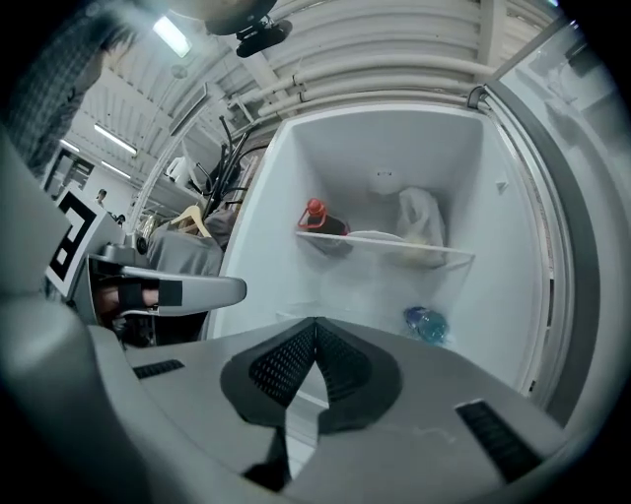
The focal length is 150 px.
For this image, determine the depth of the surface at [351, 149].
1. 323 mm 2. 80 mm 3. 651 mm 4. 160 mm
1.
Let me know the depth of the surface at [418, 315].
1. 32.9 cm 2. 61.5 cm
1.
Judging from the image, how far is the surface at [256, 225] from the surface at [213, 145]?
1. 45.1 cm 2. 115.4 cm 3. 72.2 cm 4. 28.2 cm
2.
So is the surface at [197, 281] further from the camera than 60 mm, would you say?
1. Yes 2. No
1.
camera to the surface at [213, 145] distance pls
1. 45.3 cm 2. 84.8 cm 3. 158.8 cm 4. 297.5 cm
2.
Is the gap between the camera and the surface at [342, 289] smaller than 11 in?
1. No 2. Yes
1.
